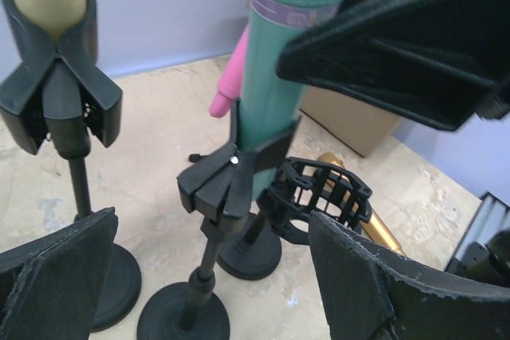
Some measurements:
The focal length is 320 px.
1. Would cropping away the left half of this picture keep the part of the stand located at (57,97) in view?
no
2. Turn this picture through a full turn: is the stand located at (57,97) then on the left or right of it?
left
